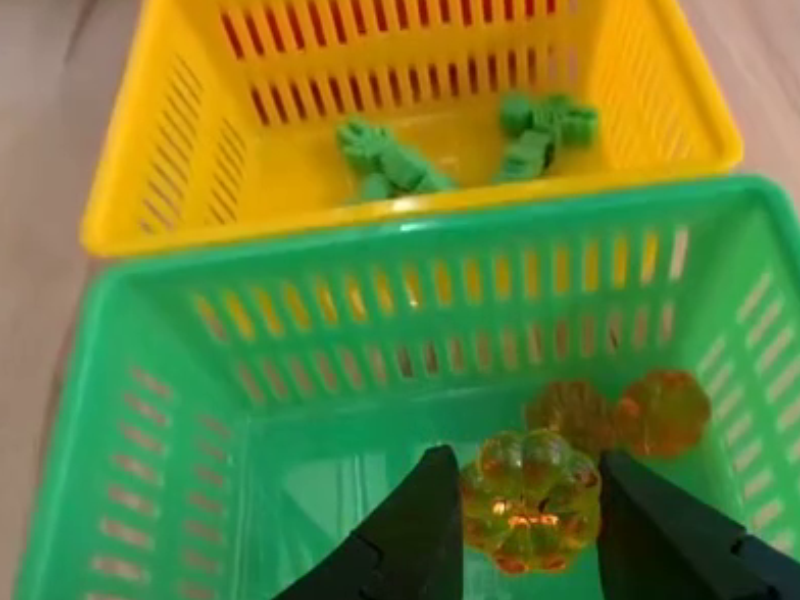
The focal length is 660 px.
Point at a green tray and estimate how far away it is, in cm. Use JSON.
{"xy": [223, 366], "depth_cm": 16.8}
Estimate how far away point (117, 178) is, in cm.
16.2
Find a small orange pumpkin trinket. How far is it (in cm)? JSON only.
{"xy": [527, 505], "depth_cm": 10.0}
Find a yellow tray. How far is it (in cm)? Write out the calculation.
Pixel: (164, 182)
Endpoints: (109, 131), (699, 50)
Size in the image = √((699 - 109)² + (131 - 50)²) = 596 px
True size ≈ 15.2 cm
Depth = focal length · true size / size in the image = 660 · 15.2 / 596 = 16.8 cm
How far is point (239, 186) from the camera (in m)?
0.22
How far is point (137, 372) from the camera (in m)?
0.15
